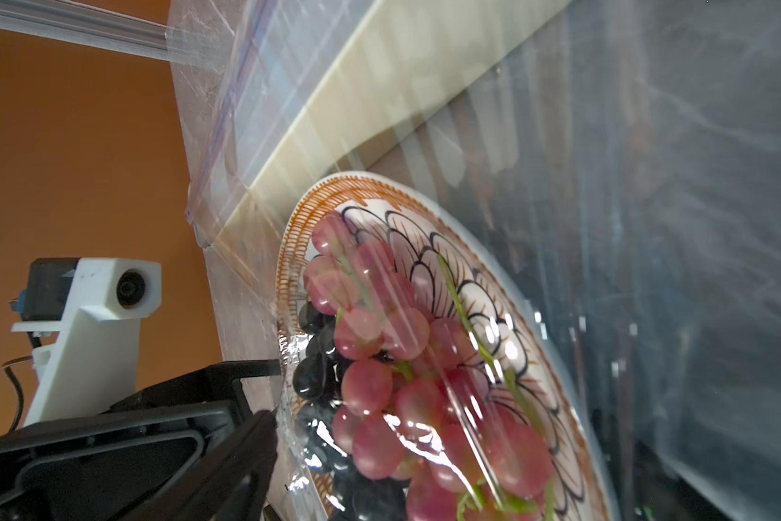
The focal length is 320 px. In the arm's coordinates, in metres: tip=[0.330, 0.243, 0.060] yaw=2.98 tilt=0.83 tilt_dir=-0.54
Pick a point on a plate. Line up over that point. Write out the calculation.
Plate: pixel (381, 208)
Spot straight below the gripper: (453, 411)
Gap right in the picture ≈ -0.045 m
Gap up in the picture ≈ 0.059 m
Picture right, in the arm's axes = (cos(yaw), sin(yaw)) = (cos(2.98), sin(2.98)) = (-0.987, 0.161)
Picture up, in the arm's axes = (-sin(yaw), cos(yaw)) = (-0.161, -0.987)
Move = gap right × picture right + gap up × picture up = -0.045 × (-0.987, 0.161) + 0.059 × (-0.161, -0.987) = (0.035, -0.065) m
Target = tip + move = (0.330, 0.243) + (0.035, -0.065) = (0.365, 0.178) m
Length of the move = √(0.035² + (-0.065)²) = 0.074 m
Lined up before the move (within 0.02 m)? 0.074 ≥ 0.02, so no
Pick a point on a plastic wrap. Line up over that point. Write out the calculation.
Plastic wrap: pixel (656, 163)
Spot straight below the gripper: (453, 411)
Gap right in the picture ≈ 0.039 m
Gap up in the picture ≈ 0.073 m
Picture right, in the arm's axes = (cos(yaw), sin(yaw)) = (cos(2.98), sin(2.98)) = (-0.987, 0.161)
Picture up, in the arm's axes = (-sin(yaw), cos(yaw)) = (-0.161, -0.987)
Move = gap right × picture right + gap up × picture up = 0.039 × (-0.987, 0.161) + 0.073 × (-0.161, -0.987) = (-0.050, -0.066) m
Target = tip + move = (0.330, 0.243) + (-0.050, -0.066) = (0.280, 0.177) m
Length of the move = √((-0.050)² + (-0.066)²) = 0.083 m
Lined up before the move (within 0.02 m)? 0.083 ≥ 0.02, so no
